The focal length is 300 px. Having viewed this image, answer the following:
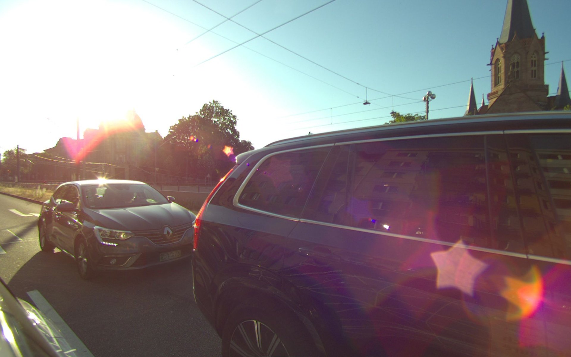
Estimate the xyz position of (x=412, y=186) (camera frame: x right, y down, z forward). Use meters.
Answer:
(0.62, 0.04, 1.40)

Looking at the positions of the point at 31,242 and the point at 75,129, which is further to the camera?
the point at 75,129

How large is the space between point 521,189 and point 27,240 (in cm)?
937

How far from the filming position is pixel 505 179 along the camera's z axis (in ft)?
3.87

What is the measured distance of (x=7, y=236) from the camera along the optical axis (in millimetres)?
7744

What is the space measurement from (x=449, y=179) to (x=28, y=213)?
659 inches

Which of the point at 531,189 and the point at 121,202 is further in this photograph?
the point at 121,202

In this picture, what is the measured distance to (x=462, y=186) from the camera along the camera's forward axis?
1191mm

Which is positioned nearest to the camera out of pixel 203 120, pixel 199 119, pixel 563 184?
pixel 563 184

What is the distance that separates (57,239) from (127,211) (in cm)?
178

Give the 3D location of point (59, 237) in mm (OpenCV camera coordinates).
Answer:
(-3972, 1047, 5306)

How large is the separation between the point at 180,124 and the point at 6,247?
230 ft

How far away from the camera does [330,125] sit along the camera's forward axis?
1.85m

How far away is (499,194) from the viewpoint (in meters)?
1.18

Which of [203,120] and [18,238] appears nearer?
[18,238]

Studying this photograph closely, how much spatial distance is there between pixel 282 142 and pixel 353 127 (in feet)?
1.73

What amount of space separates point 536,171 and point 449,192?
0.33m

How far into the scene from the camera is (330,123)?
70.8 inches

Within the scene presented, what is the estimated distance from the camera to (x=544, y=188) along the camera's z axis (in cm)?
105

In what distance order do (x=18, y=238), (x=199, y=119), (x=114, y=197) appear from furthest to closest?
1. (x=199, y=119)
2. (x=18, y=238)
3. (x=114, y=197)

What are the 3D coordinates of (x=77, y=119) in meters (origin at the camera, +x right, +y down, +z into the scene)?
(-20.05, -5.54, 29.21)

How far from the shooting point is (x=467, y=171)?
4.19 feet

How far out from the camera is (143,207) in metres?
4.90
